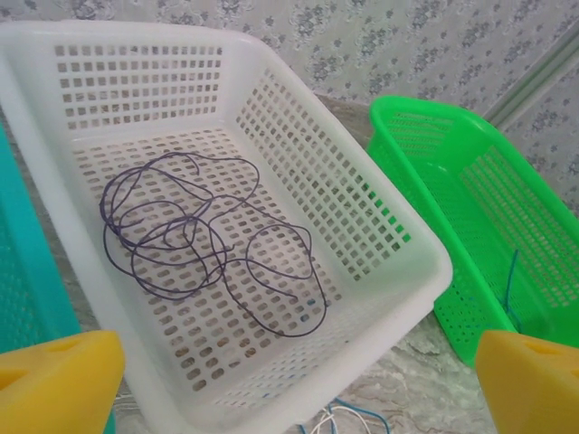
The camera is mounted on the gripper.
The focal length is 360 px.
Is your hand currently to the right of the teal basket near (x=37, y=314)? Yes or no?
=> yes
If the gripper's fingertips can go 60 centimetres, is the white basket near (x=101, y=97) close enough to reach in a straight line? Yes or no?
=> yes
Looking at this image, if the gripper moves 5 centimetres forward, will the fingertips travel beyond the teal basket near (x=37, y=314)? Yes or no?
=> no
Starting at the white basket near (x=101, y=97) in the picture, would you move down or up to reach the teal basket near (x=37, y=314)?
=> down
